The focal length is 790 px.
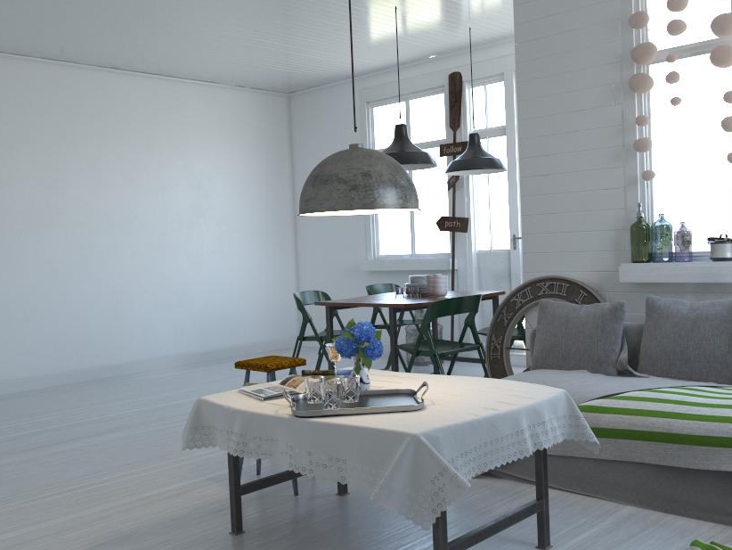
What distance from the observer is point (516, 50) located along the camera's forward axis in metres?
6.18

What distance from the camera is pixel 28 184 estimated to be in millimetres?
8611

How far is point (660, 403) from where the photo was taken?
14.0 ft

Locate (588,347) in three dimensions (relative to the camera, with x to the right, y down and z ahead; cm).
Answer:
(144, 47, 517)

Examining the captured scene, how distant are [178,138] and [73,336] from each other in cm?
284

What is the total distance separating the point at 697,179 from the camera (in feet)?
17.6

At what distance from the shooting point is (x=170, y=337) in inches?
392

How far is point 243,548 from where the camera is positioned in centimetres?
379

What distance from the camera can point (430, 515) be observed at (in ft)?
10.1

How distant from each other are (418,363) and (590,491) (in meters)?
4.90

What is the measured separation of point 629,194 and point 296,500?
313cm

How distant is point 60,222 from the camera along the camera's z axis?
29.1 feet

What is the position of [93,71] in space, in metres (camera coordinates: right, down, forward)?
(-3.20, -2.39, 9.19)

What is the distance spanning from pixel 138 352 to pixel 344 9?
4.82 m

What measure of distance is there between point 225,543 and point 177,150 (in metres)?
7.05

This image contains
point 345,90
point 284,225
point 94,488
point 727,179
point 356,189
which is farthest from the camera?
point 284,225

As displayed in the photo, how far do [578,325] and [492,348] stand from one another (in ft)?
3.79

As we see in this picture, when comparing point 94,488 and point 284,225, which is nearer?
point 94,488

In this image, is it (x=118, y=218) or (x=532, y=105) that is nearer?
(x=532, y=105)

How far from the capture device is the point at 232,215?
1068cm

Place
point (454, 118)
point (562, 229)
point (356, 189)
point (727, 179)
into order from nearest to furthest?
point (356, 189) → point (727, 179) → point (562, 229) → point (454, 118)

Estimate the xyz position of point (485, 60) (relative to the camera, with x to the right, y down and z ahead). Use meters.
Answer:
(1.38, -2.47, 9.13)

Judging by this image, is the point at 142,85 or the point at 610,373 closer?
the point at 610,373
